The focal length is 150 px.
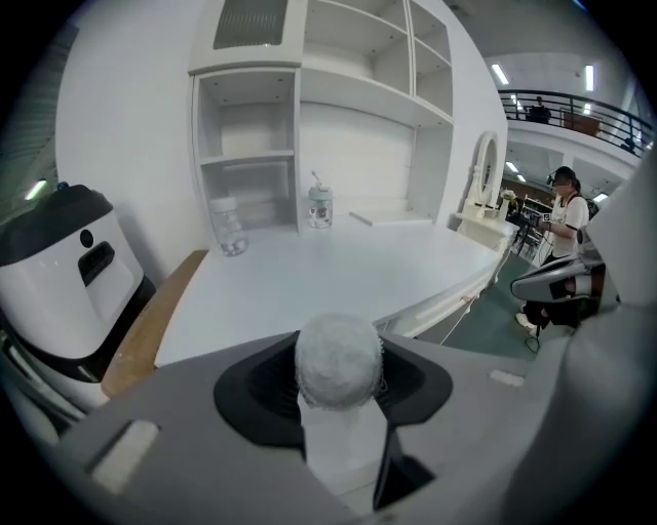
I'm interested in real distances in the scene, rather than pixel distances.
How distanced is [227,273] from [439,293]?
1.484ft

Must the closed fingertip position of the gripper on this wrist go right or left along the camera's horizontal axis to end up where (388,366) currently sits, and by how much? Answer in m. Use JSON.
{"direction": "right", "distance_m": 0.027}

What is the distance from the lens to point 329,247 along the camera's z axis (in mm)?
424

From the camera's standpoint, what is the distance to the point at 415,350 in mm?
73

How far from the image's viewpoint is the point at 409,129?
63.8cm

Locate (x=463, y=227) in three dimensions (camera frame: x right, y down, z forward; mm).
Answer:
(1089, -263, 1031)

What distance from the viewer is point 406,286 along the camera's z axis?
285mm

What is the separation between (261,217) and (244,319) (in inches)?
20.45

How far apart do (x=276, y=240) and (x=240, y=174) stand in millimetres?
341

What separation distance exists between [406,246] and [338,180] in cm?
44.5

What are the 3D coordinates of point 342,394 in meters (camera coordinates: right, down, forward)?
(0.007, 0.081, 0.074)

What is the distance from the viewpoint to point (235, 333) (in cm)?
18.5

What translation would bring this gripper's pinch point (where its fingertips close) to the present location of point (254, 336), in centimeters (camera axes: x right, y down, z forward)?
(-11.2, 5.3, 7.5)

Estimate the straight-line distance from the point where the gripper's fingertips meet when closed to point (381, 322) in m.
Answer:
0.140

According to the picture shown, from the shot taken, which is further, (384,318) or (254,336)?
(384,318)

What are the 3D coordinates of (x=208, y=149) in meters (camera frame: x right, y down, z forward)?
(-0.360, -0.325, 0.327)

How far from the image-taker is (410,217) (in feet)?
2.366

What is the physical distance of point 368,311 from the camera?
0.760 feet

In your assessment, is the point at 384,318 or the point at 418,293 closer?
the point at 384,318

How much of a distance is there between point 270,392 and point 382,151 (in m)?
0.908

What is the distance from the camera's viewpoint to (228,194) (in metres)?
0.533

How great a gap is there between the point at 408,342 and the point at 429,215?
2.818 feet

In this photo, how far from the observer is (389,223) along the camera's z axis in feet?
2.065

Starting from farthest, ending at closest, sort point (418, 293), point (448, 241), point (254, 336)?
point (448, 241) > point (418, 293) > point (254, 336)

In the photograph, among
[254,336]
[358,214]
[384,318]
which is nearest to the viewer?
[254,336]

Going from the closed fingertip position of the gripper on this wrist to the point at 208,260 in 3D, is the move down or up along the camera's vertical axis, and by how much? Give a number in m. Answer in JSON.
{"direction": "up", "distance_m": 0.048}

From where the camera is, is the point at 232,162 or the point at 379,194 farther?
the point at 379,194
